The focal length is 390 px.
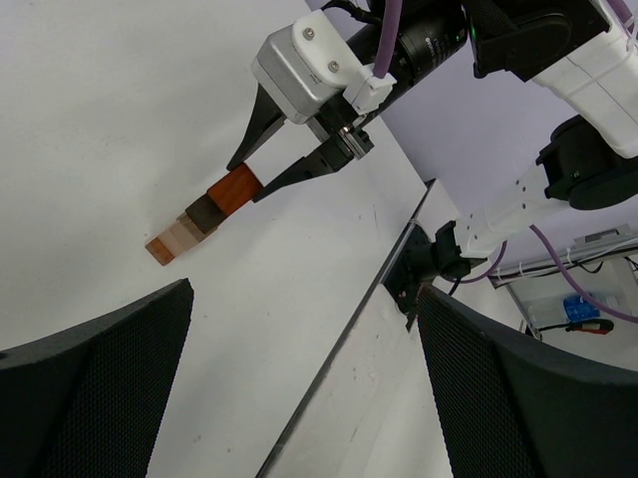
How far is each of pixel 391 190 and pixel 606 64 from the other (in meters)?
0.52

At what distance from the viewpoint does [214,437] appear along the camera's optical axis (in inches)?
16.29

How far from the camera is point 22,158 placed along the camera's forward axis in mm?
370

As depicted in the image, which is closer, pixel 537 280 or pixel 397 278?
pixel 397 278

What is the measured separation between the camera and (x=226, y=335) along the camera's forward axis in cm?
45.9

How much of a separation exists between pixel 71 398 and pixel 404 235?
2.409ft

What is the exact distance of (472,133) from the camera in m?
0.84

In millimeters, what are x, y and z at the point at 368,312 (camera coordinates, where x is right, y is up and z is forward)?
(82, -115, 633)

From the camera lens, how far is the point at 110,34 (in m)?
0.47

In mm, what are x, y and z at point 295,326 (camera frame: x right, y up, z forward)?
(-30, -115, 531)

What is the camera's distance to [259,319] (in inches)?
19.52

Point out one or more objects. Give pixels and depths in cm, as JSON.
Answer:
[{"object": "tan block", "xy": [184, 231], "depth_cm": 38.8}, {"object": "dark brown block", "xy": [204, 212], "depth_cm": 36.1}]

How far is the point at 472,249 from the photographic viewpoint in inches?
24.20

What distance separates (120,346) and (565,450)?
95 mm

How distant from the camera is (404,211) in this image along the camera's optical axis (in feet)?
2.65

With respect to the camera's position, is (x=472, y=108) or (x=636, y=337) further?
(x=636, y=337)

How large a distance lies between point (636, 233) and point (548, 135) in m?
0.28

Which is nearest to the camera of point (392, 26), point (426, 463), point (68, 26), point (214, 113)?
point (392, 26)
